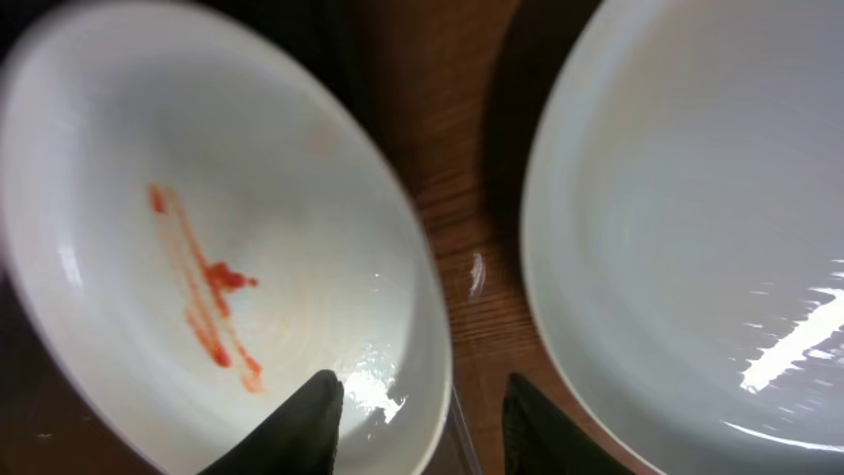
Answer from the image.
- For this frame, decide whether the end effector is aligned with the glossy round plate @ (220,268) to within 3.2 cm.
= no
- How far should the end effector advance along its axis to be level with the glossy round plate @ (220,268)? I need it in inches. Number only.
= 3.0
